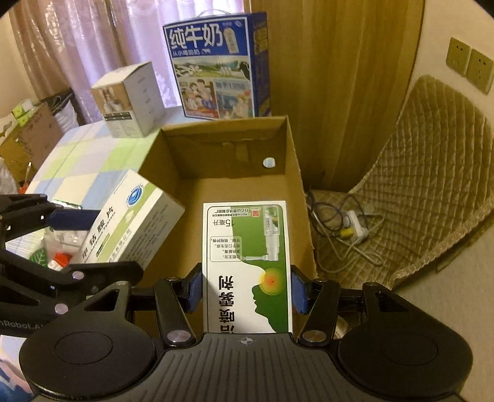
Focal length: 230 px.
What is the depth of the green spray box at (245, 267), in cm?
13.0
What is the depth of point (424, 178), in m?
0.459
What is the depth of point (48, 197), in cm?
47.5
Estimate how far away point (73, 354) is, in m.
0.038
